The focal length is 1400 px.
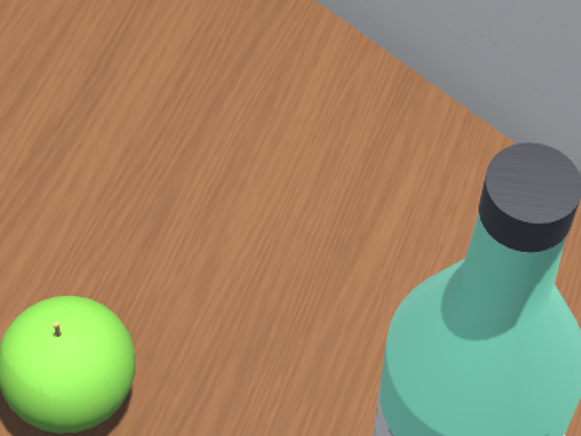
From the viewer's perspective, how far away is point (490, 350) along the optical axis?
0.480 metres

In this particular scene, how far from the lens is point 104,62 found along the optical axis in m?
0.834

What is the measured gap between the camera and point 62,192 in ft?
2.571

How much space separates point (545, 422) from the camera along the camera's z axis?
504 mm

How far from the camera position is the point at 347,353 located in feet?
2.401
